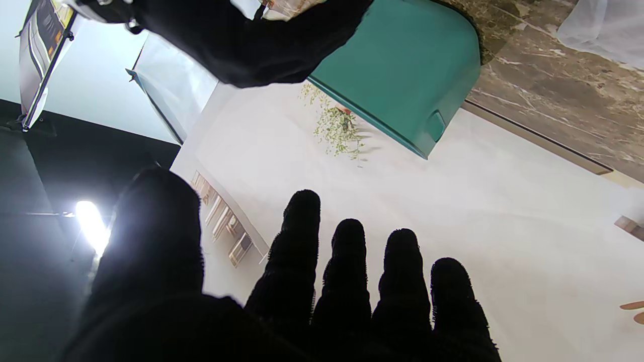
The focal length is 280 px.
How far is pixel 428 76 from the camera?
30.0 centimetres

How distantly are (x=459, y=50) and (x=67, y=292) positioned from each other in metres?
3.142

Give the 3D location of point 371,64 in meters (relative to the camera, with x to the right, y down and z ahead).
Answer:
(0.054, -0.143, 0.324)

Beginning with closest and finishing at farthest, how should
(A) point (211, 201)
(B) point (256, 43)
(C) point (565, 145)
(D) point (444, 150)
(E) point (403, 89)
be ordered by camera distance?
(B) point (256, 43), (E) point (403, 89), (C) point (565, 145), (D) point (444, 150), (A) point (211, 201)

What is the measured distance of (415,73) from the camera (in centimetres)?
30.1

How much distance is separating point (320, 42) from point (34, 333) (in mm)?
2902

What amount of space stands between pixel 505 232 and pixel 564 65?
36.0cm

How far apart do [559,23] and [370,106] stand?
176 mm

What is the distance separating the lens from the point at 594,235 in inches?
18.02

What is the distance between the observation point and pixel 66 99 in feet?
9.216

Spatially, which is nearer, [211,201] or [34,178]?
[211,201]

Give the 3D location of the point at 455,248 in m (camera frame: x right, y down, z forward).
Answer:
(0.274, 0.132, 0.580)

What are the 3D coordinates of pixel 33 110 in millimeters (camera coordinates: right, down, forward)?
(-1541, -393, 1419)

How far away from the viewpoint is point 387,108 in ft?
1.015

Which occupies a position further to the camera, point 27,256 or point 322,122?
point 27,256

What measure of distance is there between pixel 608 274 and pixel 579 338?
11.5cm

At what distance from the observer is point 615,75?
0.234 meters

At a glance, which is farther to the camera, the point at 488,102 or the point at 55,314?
the point at 55,314

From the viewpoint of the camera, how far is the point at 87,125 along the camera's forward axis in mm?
3070

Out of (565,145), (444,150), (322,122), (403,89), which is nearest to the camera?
(403,89)

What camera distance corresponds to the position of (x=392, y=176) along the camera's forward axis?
2.267 ft

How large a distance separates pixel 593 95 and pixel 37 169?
4.052 meters

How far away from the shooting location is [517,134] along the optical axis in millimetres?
550
